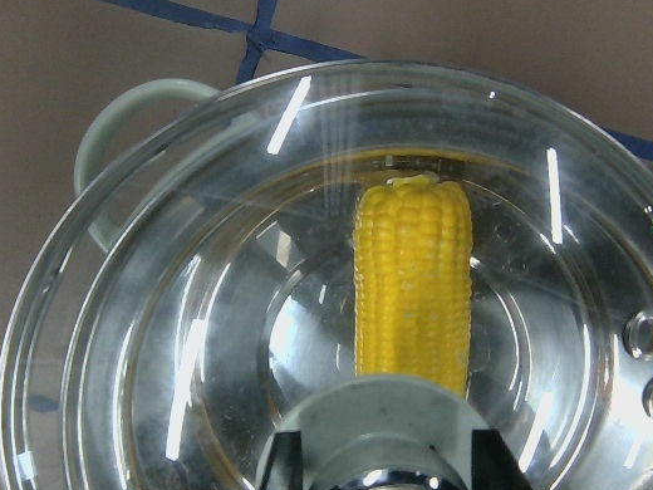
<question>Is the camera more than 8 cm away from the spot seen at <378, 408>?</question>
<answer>yes</answer>
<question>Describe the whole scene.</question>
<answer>The camera looks down on a round, shiny vessel with a clear, see-through top, and a yellow corn cob can be seen in it. Black gripper fingers and a pale rounded part show at the bottom edge. The vessel sits on a brownish surface marked with dark blue lines, with a pale curved piece at its left side.</answer>
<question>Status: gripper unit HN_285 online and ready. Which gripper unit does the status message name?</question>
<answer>HN_285</answer>
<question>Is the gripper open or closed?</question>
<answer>Not fully closed; its black fingers are apart</answer>
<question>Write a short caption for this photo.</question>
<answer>Looking down through clear, shiny cookware</answer>
